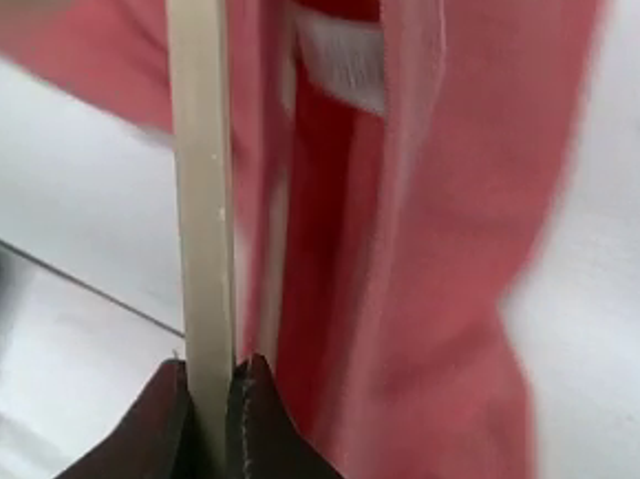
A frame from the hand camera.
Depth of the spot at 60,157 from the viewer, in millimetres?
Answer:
~497 millimetres
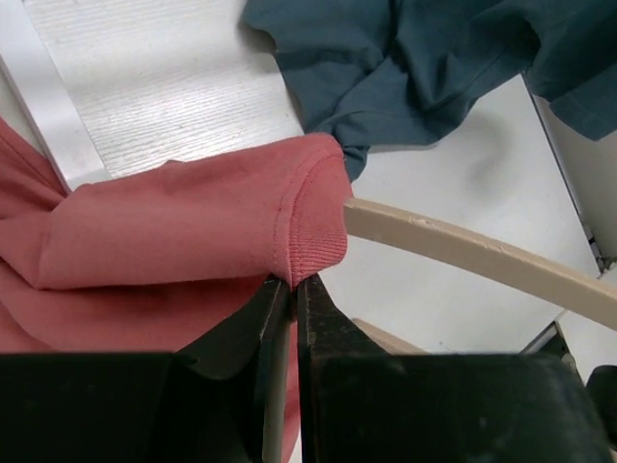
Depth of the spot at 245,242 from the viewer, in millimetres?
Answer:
~139 millimetres
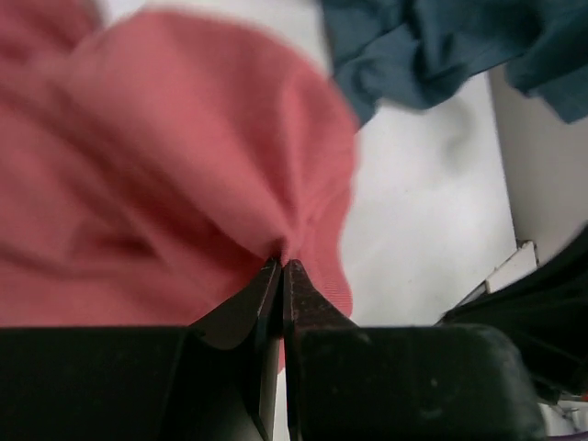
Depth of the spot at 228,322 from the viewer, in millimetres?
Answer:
~81 millimetres
